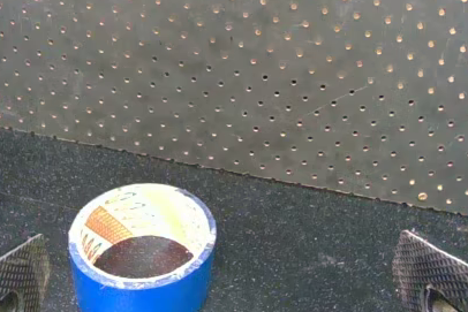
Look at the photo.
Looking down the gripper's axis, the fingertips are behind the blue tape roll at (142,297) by 5.9 cm.
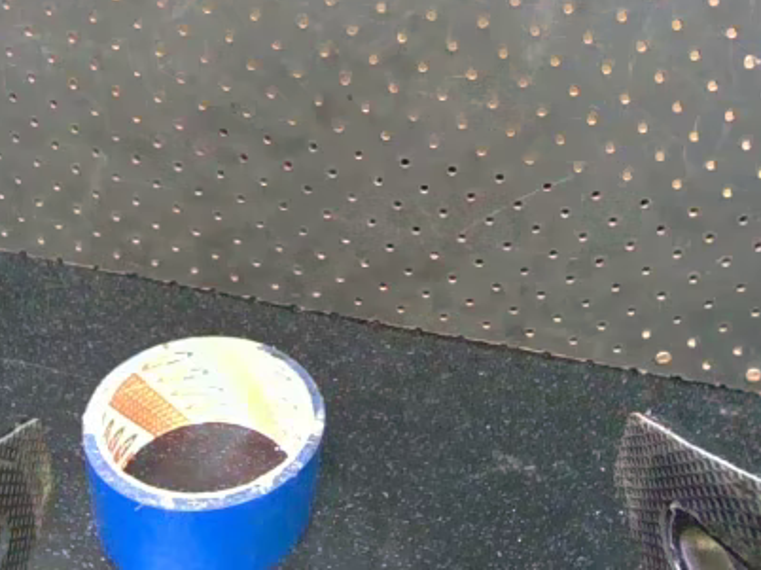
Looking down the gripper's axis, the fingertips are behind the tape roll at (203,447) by 12.7 cm.
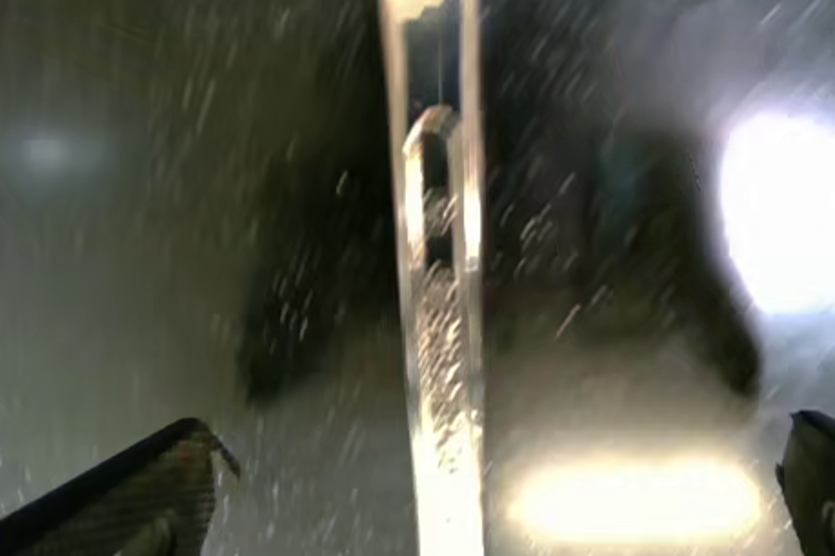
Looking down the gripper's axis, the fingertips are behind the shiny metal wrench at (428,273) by 1.2 cm.
